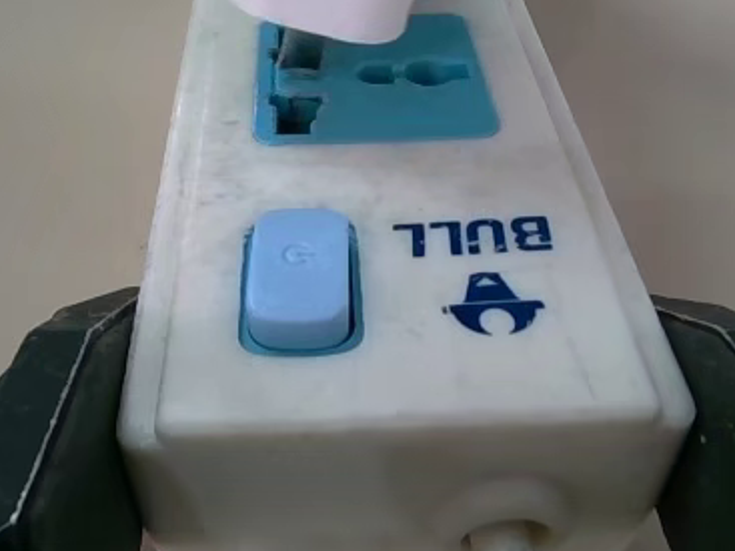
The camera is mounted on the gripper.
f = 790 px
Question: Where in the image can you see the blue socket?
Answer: (381,79)

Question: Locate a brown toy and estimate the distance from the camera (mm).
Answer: No brown toy in this image

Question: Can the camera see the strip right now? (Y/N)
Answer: Y

